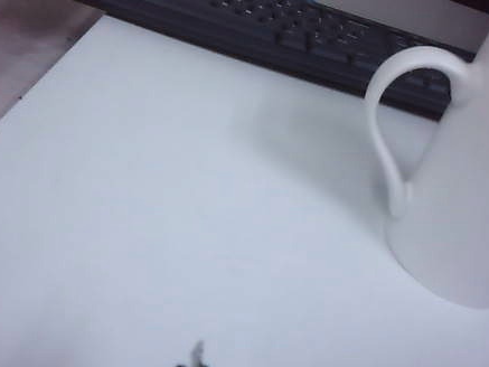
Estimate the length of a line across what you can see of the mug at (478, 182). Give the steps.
Actual size ≈ 12.2 cm
Edges: (478, 50), (478, 307)
Size in the image = 307 − 50 = 257 px
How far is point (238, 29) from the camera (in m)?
0.374
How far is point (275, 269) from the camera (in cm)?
23.0
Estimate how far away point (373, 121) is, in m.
0.230
